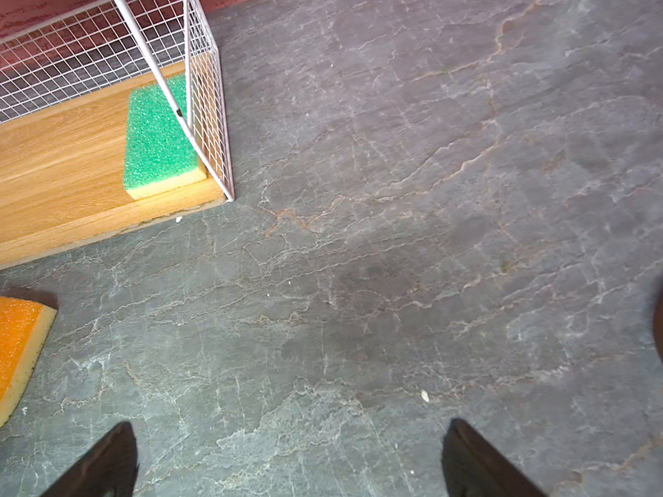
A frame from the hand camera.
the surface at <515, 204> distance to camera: 269mm.
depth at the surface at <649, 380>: 218mm.
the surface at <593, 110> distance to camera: 294mm.
